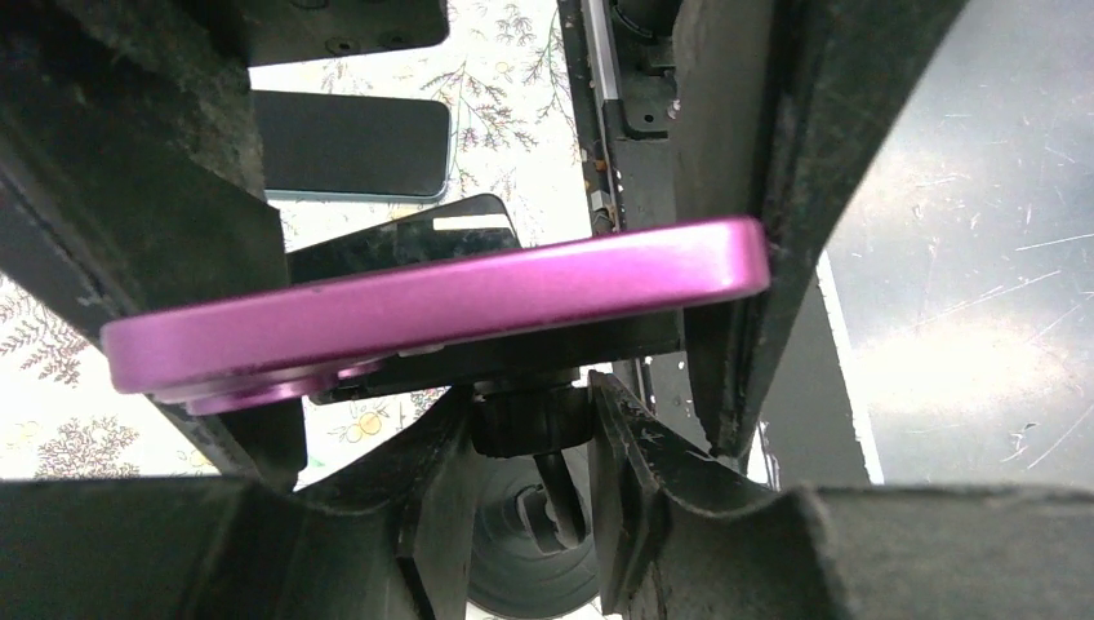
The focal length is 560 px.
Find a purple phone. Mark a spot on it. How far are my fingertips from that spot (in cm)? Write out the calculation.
Where the fingertips would meet: pixel (541, 386), depth ≈ 14.9 cm
Purple phone: pixel (222, 355), depth ≈ 5.3 cm
Ahead = object depth - fingertip depth = 5.3 - 14.9 = -9.6 cm
Right of the fingertips ≈ -2.9 cm
Down from the fingertips ≈ -1.5 cm
Total distance = √(ahead² + right² + down²) = √((-9.6)² + (-2.9)² + (-1.5)²) = 10.1 cm
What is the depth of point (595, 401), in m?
0.125
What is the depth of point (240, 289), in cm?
8.9
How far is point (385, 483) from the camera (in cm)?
7.5
